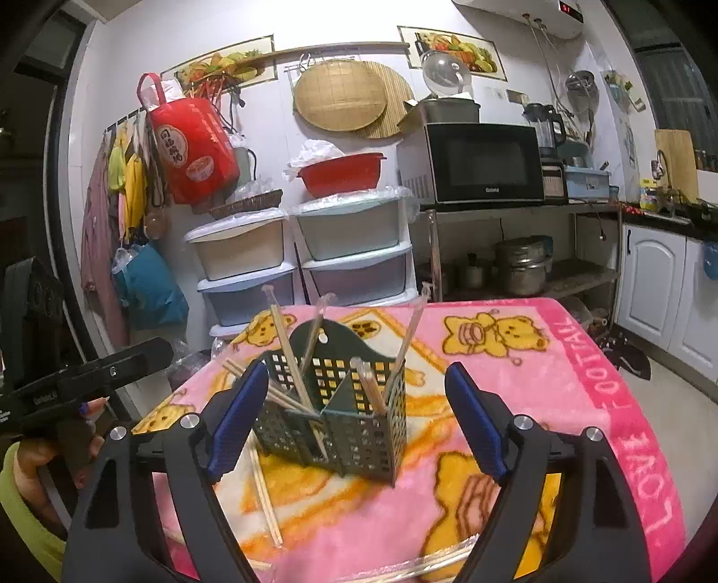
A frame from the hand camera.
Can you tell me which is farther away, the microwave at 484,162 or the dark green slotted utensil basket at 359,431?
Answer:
microwave
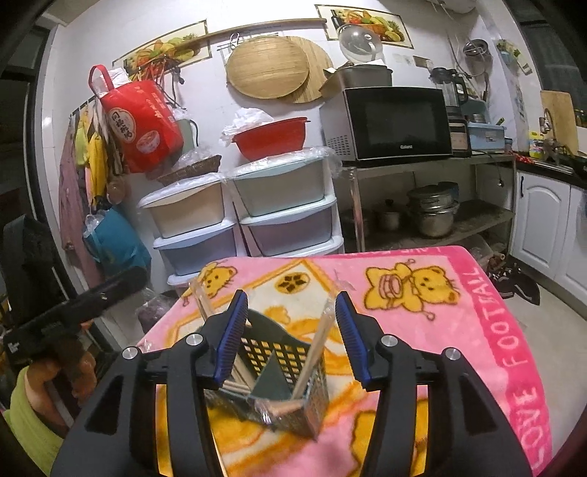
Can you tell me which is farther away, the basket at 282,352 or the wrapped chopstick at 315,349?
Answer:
basket
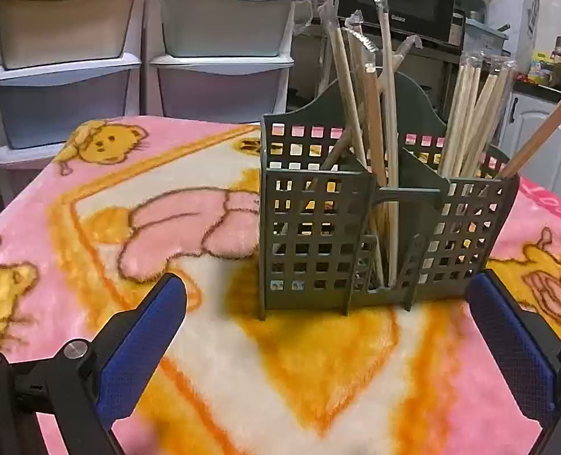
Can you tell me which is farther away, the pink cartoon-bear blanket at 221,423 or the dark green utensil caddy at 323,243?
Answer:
dark green utensil caddy
